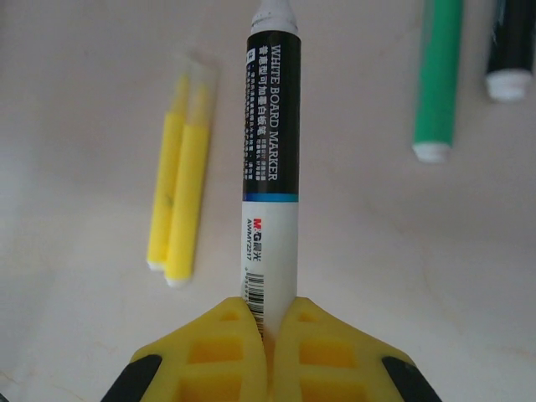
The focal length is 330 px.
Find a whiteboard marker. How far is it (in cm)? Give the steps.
Pixel: (274, 43)
Edges: (243, 171), (298, 172)
Size in the image = sqrt((298 - 243)**2 + (172 - 171)**2) = 55 px
True size ~ 1.4 cm
Depth = focal length * true size / size in the image = 330 * 1.4 / 55 = 8.4 cm
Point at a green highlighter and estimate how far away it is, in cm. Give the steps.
Pixel: (444, 14)
Edges: (420, 79), (456, 82)
Size in the image = sqrt((456 - 420)**2 + (82 - 79)**2) = 36 px
True size ~ 1.5 cm
Depth = focal length * true size / size in the image = 330 * 1.5 / 36 = 13.8 cm
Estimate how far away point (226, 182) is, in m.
0.20
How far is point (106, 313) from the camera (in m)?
0.24
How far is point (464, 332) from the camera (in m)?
0.14
